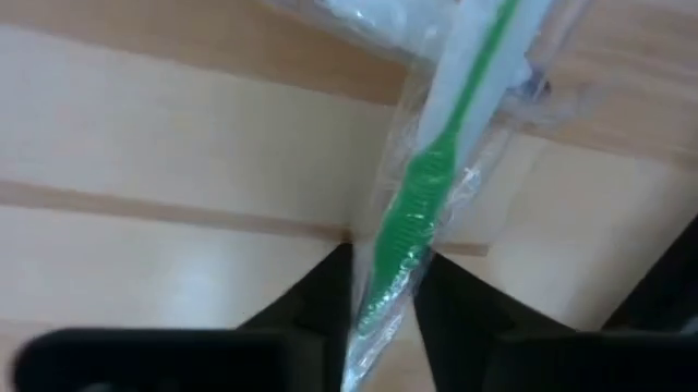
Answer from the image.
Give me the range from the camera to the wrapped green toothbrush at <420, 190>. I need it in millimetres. around 80 mm
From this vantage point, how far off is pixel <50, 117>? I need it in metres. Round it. around 0.08 m
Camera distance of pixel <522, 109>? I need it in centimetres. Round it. around 9 cm
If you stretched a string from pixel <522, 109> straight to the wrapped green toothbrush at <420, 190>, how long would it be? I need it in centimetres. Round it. around 3 cm
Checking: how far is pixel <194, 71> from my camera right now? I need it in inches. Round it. around 3 in
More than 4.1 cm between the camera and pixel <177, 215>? yes
